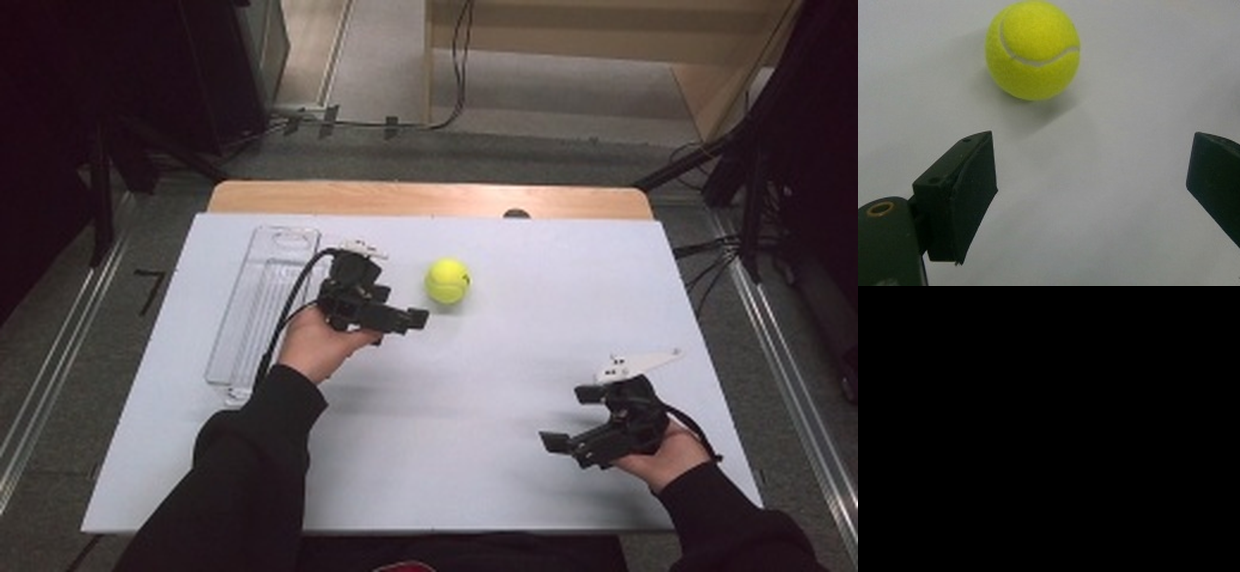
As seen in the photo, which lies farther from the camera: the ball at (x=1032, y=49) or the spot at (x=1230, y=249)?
The spot at (x=1230, y=249).

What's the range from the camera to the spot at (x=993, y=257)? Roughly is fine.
0.16 metres.

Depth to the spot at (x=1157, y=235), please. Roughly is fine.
0.18 metres.

